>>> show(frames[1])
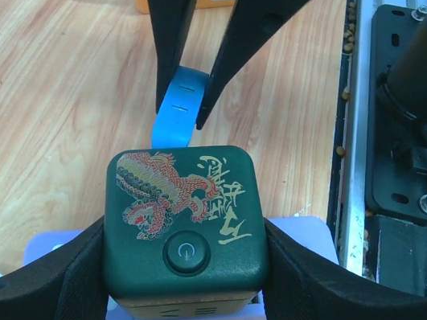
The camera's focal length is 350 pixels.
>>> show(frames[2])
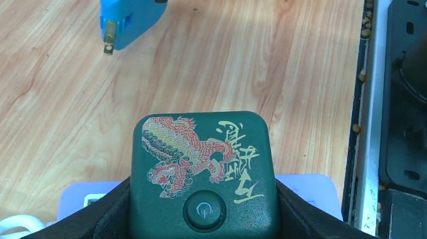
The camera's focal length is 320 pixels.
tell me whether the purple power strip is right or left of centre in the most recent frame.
right
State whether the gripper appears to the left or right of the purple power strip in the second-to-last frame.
left
